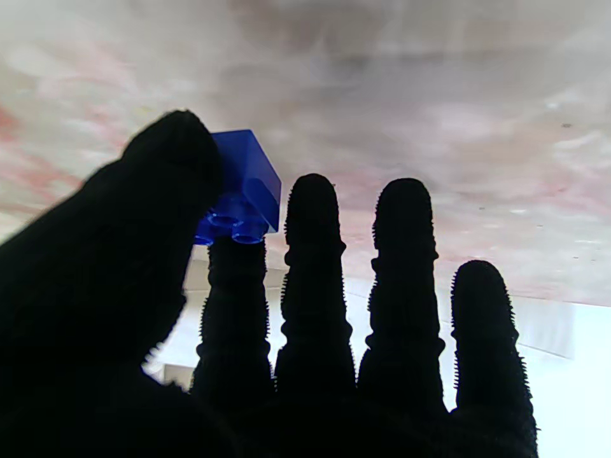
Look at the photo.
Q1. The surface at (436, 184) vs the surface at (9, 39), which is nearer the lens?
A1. The surface at (9, 39).

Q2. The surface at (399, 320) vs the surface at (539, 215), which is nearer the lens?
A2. The surface at (399, 320).

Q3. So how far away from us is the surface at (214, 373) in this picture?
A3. 11.3 centimeters.

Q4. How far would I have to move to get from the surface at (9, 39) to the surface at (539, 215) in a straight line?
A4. 24.5 centimeters.

